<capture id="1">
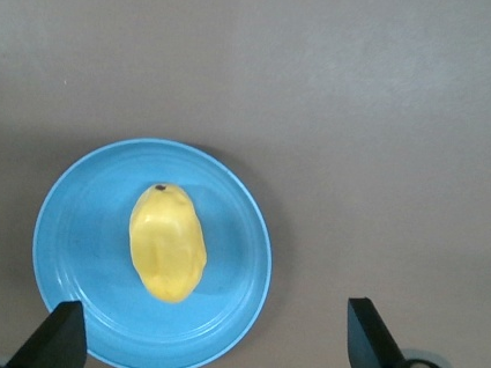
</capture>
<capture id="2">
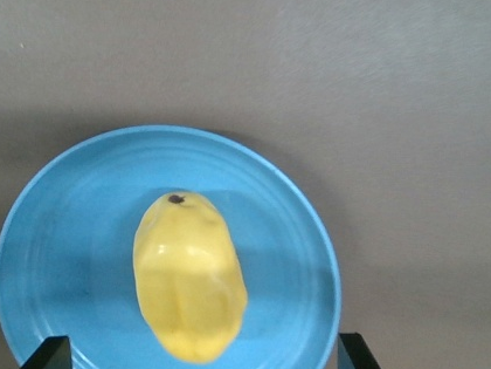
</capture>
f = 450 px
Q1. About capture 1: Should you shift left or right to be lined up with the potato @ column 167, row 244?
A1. Left, that's it.

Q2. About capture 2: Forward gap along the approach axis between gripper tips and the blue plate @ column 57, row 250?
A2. 10.8 cm in the pointing direction.

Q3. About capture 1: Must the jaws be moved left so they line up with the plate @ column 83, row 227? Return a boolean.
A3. True

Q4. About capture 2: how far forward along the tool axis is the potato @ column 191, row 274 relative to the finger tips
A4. 4.7 cm more.

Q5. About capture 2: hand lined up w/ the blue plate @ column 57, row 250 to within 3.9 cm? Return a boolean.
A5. False

